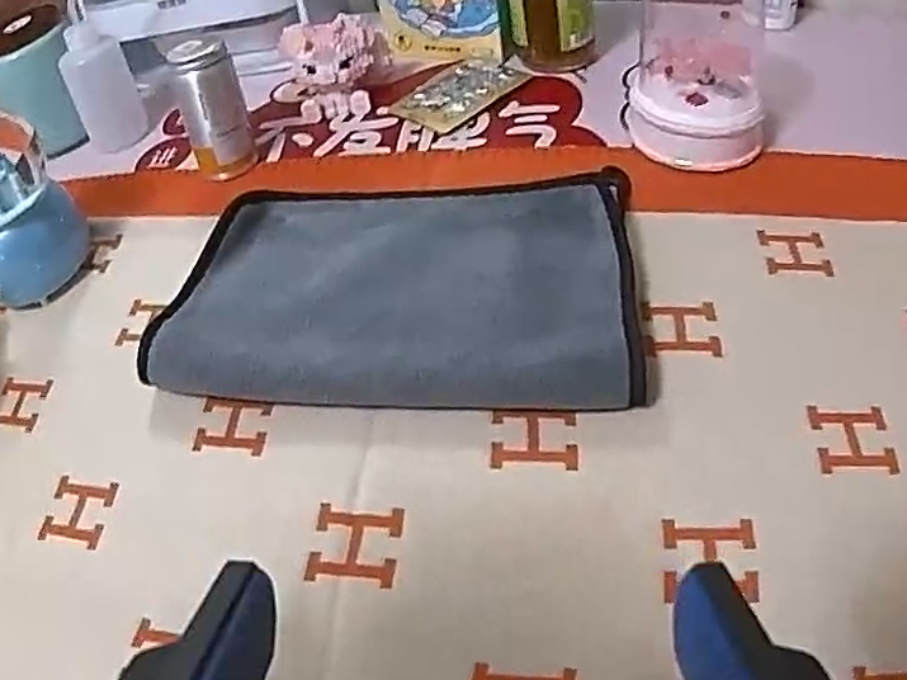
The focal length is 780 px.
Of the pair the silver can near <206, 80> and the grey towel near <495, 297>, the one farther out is the silver can.
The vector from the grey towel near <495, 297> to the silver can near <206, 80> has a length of 292 mm.
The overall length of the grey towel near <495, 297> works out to 292 mm.
